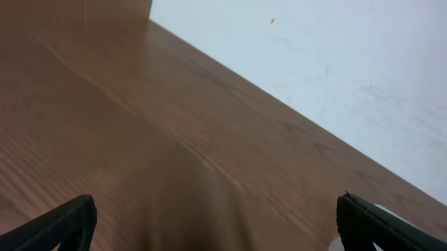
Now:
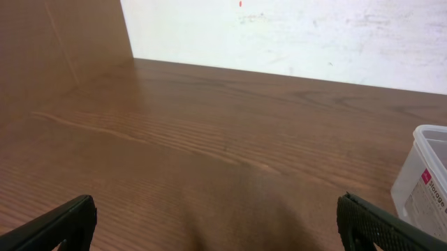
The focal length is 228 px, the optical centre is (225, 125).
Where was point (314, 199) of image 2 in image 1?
[267, 228]
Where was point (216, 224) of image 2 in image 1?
[176, 220]
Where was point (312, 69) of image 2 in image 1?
[307, 107]
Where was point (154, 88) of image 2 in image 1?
[159, 60]
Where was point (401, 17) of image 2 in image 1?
[396, 100]
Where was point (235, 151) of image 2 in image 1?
[215, 157]
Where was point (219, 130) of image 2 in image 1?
[207, 130]
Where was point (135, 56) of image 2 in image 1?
[150, 18]
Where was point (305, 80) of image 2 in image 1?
[297, 114]
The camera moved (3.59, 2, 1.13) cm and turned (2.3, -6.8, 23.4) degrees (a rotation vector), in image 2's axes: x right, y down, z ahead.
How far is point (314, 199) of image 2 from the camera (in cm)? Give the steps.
In image 1: (267, 228)
Lens distortion: small
Corrected for the turn = (267, 228) rotated by (-2.3, 6.8, -23.4) degrees = (338, 211)
Disparity in x = 338 − 314 = 24 px
Pixels from centre = 338 − 225 = 113 px
Depth = (focal length × move right − pixels from centre × move ahead) ÷ disparity = (228 × 3.59 − 113 × 1.13) ÷ 24 = (818.52 − 127.69) ÷ 24 = 690.83 ÷ 24 = 28.8 cm
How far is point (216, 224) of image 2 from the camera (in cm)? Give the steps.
In image 1: (176, 220)
Lens distortion: small
Corrected for the turn = (176, 220) rotated by (-2.3, 6.8, -23.4) degrees = (246, 236)
Disparity in x = 246 − 216 = 30 px
Pixels from centre = 246 − 225 = 21 px
Depth = (focal length × move right − pixels from centre × move ahead) ÷ disparity = (228 × 3.59 − 21 × 1.13) ÷ 30 = (818.52 − 23.73) ÷ 30 = 794.79 ÷ 30 = 26.5 cm
